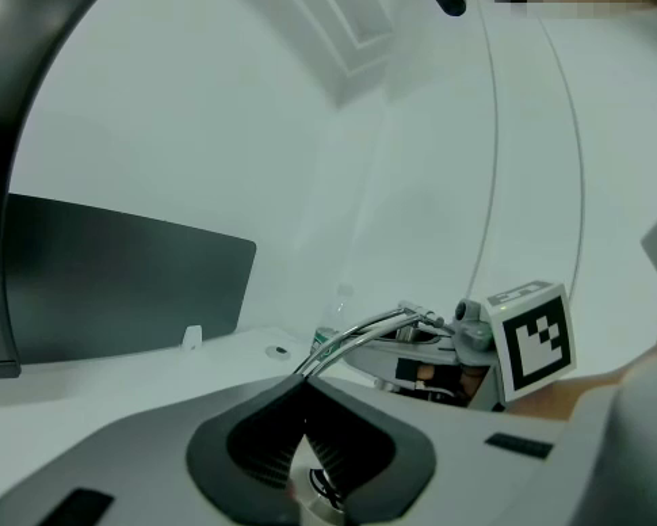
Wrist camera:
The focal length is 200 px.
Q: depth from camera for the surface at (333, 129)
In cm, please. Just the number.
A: 66.8
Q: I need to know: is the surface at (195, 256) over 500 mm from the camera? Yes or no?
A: no
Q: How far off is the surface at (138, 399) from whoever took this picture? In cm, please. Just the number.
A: 18.5
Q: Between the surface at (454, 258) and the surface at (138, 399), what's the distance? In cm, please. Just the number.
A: 76.0
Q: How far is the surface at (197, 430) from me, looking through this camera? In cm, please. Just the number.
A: 4.5
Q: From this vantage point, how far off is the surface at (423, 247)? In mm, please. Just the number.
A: 590
